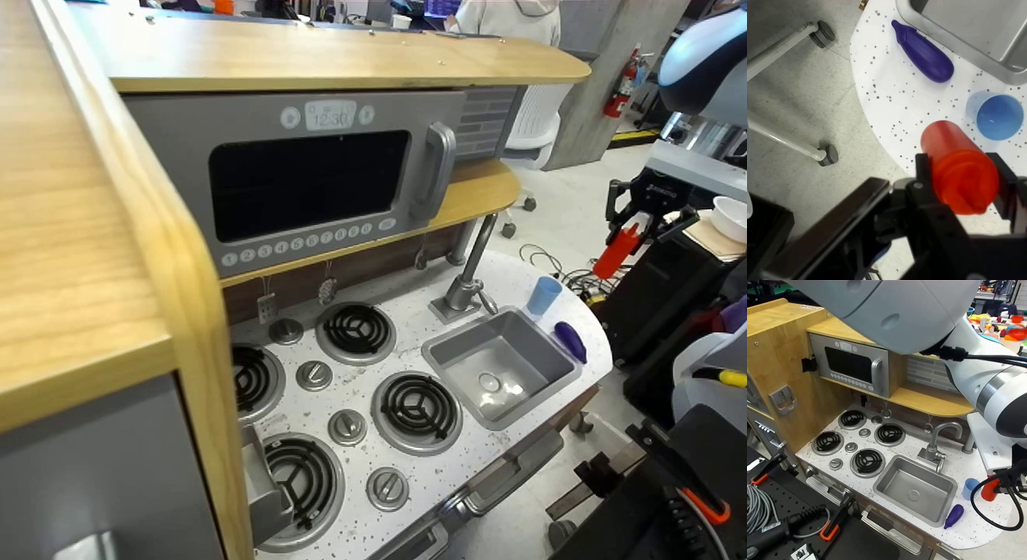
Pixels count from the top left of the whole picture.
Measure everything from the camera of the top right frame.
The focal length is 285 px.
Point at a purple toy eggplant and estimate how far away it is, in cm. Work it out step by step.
Pixel: (925, 55)
Opposite edges: (891, 21), (949, 79)
Span in pixels = sqrt((949 - 891)**2 + (79 - 21)**2) = 82 px
Actual span ~ 8.8 cm
Distance from the camera = focal length * actual span / span in pixels = 285 * 8.8 / 82 = 30.6 cm
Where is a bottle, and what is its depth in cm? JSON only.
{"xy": [946, 138], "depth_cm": 16.8}
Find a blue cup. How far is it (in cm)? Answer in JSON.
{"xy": [1000, 117], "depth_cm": 28.1}
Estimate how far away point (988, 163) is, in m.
0.141
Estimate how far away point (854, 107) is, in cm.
88.9
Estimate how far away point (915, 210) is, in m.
0.105
